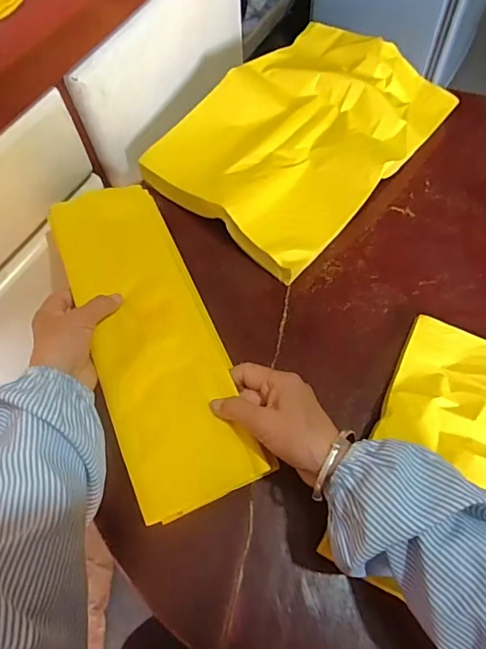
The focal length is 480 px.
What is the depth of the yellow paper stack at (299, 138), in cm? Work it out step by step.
Endpoints: (381, 38), (212, 219)
Physical span ≈ 32.3 cm
Span in the image = √((381 − 212)² + (219 − 38)²) = 248 px
Distance from the camera = focal length × physical span / span in the image = 480 × 32.3 / 248 = 62.5 cm
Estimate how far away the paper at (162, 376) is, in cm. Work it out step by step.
Endpoints: (82, 193), (215, 501)
Physical span ≈ 33.0 cm
Span in the image = √((215 − 82)² + (501 − 193)²) = 335 px
Distance from the camera = focal length × physical span / span in the image = 480 × 33.0 / 335 = 47.3 cm
